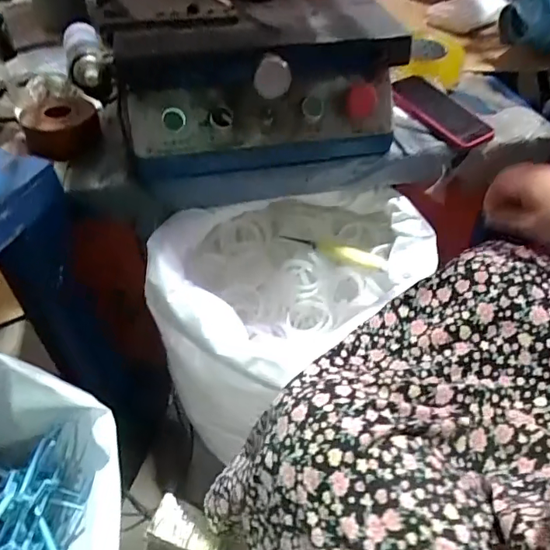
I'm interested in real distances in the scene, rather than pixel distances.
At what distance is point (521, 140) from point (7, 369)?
73.0 centimetres

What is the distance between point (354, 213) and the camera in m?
0.756

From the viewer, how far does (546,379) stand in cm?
45.8

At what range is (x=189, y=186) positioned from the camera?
0.659 meters

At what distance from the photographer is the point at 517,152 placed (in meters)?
0.718

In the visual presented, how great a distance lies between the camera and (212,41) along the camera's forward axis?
59.7 centimetres

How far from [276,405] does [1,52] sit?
56.9cm

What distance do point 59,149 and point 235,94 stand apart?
0.817 ft

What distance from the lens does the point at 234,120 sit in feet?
2.032

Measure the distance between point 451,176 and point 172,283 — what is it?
0.431 m

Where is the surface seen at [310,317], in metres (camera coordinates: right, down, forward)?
(0.052, 0.062, 0.724)

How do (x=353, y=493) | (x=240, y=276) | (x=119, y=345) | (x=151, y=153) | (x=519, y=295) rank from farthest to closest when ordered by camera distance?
(x=119, y=345) > (x=240, y=276) > (x=151, y=153) > (x=519, y=295) > (x=353, y=493)

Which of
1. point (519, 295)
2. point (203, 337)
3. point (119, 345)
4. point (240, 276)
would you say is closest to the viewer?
point (519, 295)

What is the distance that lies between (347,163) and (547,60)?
0.417 m

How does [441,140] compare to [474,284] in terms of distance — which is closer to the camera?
[474,284]

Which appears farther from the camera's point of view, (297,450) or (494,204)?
(494,204)

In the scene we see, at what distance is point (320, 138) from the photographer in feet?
2.144

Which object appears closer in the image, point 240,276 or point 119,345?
point 240,276

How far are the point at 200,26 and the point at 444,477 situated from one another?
54.9 cm

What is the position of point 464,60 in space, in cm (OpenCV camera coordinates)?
(32.1, -36.2, 82.9)

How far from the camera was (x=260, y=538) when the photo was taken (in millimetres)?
425

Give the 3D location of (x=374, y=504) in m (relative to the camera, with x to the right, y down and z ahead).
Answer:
(0.069, 0.159, 0.341)

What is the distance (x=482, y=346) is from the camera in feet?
1.590
